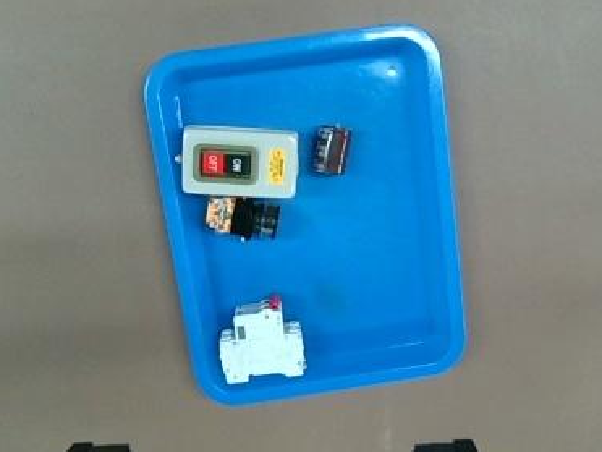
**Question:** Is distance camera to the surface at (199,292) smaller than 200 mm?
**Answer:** no

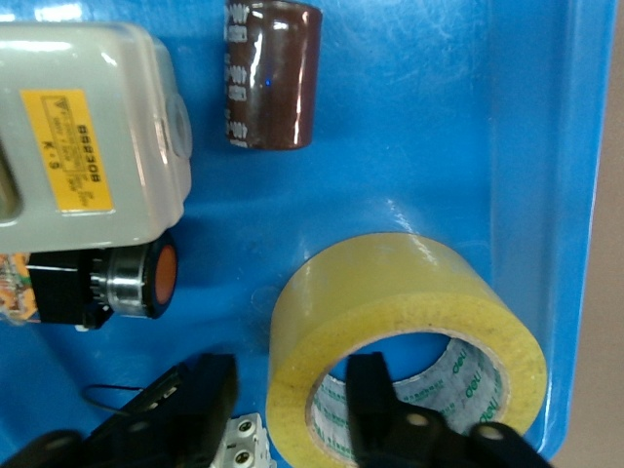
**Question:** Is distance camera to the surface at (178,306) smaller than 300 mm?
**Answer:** yes

